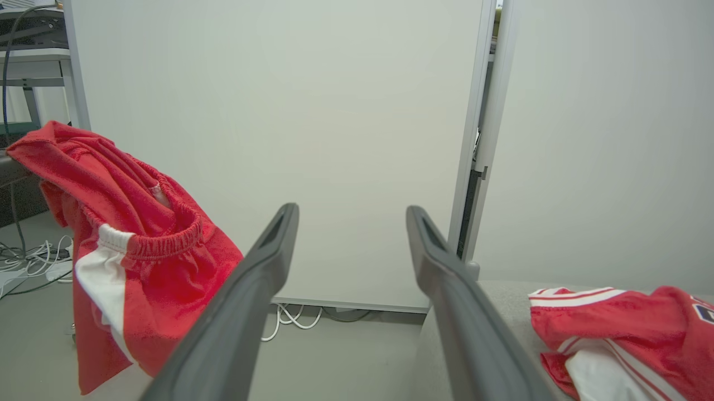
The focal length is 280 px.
ok so the spot at pixel (x=510, y=91) and the spot at pixel (x=357, y=360), which one is further away from the camera in this shot

The spot at pixel (x=357, y=360).

What distance separates the spot at pixel (x=234, y=62) from the camera? Measure in millimetres.

622 millimetres.

What depth does the camera see the spot at pixel (x=346, y=17) at? Measure in millimetres.

578 millimetres.

I want to know how far the spot at pixel (x=547, y=128) is from the camera. Measure in millimetres.

607 millimetres.

At what distance from the camera does the spot at pixel (x=384, y=113) appear? Measure in millimetres.

632 millimetres.

How far back from the lens is the spot at pixel (x=440, y=108)? Measure in millimetres.

620 millimetres.

Can you measure the spot at pixel (x=357, y=360) to the spot at pixel (x=384, y=113)? Measure in millimetres.

627 millimetres.

